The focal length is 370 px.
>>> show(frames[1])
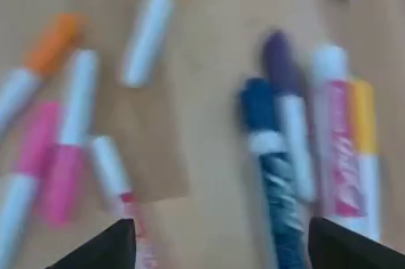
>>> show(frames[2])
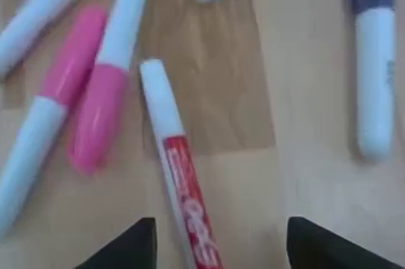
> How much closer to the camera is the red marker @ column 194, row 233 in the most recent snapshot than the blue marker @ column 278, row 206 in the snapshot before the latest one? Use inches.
2 inches
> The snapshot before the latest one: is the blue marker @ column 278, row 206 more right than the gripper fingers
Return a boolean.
true
